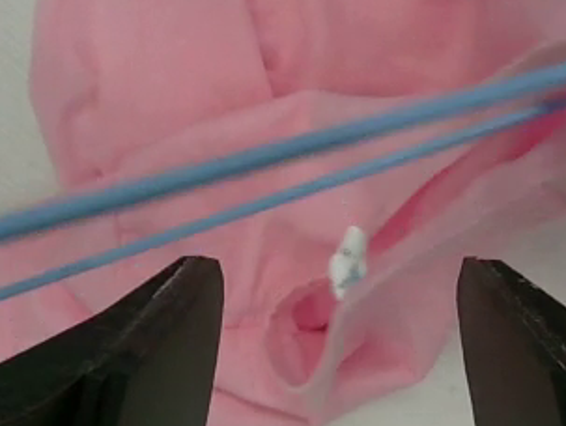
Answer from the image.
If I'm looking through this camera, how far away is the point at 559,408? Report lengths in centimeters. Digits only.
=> 7.9
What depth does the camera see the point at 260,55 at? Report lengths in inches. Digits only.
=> 14.7
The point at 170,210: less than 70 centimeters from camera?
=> yes
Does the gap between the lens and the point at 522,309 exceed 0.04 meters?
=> yes
